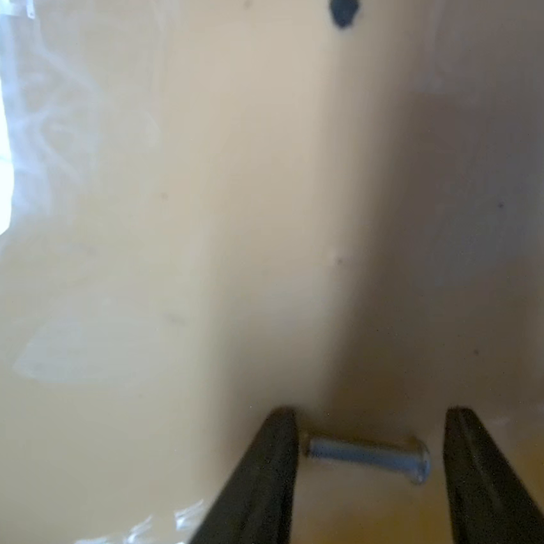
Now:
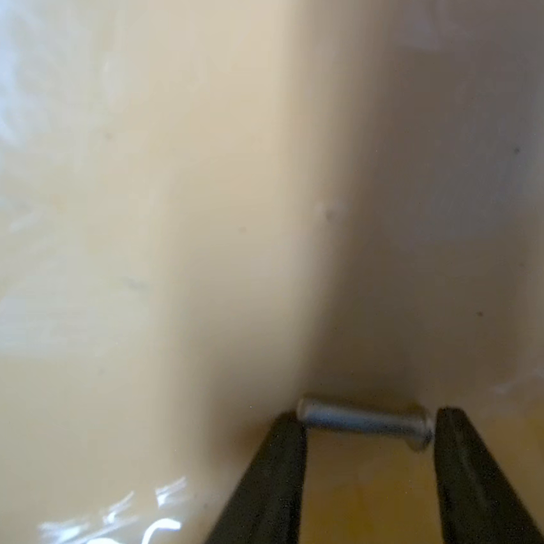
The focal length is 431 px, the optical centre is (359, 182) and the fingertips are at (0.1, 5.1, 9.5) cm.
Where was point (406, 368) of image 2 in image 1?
[408, 403]
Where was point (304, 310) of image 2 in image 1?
[324, 347]
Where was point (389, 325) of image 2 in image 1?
[393, 366]
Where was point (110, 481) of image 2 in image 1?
[135, 504]
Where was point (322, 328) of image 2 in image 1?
[334, 368]
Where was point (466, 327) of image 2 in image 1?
[462, 368]
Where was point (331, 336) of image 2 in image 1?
[343, 376]
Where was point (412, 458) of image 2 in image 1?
[412, 491]
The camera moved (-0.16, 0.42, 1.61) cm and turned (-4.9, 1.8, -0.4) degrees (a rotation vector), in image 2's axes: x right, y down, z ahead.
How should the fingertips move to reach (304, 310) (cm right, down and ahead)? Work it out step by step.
In image 1: (324, 347)
Lens distortion: small
With the camera's turn undone = (324, 347) rotated by (4.9, -1.8, 0.4) degrees = (311, 306)
Parallax in x = 311 - 304 = 7 px, too small to triangulate
Estimated depth ≈ 7.8 cm
Right of the camera = (x - centre x) × depth / focal length = (304 - 359) × 7.8 / 431 = -1.0 cm
Down from the camera = (y - centre y) × depth / focal length = (310 - 182) × 7.8 / 431 = 2.3 cm
From the fingertips = (right, down, depth) - fingertips = (-1.0, 2.3, 7.8) - (0.1, 5.1, 9.5) = (-1.1, -2.8, -1.7) cm
Between the fingers? no
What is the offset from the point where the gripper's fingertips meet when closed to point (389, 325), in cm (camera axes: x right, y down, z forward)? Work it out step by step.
In image 1: (393, 366)
Lens distortion: small
With the camera's turn undone = (393, 366) rotated by (4.9, -1.8, 0.4) degrees = (377, 324)
Parallax in x = 377 - 389 = -12 px
Pixels from centre = 377 - 359 = 18 px
Depth = (focal length × move right - pixels from centre × move ahead) / parallax = (431 × (-0.16) - 18 × 1.61) / (-12) = (-68.96 - 28.98) / (-12) = -97.94 / (-12) = 8.2 cm
Right of the camera ≈ 0.6 cm
Down from the camera ≈ 2.5 cm
From the fingertips = (right, down, depth) - fingertips = (0.6, 2.5, 8.2) - (0.1, 5.1, 9.5) = (0.5, -2.6, -1.3) cm
Between the fingers? no
